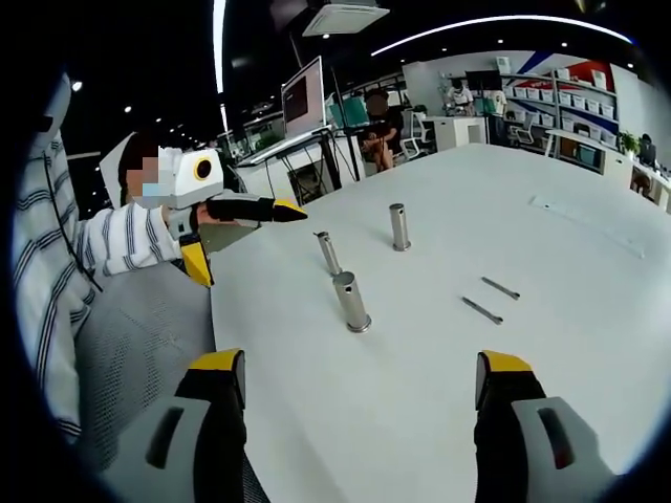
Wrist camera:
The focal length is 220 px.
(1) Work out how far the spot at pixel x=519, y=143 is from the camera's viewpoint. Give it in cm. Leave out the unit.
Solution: 284.2
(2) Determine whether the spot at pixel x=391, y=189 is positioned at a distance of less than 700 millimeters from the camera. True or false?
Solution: True
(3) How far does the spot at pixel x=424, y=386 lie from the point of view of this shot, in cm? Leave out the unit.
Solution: 15.2
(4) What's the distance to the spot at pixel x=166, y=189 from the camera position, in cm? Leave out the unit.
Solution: 18.9
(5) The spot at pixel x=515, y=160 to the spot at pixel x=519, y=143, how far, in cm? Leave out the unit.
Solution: 391.4
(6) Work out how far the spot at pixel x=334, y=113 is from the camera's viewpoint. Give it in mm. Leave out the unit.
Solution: 1707
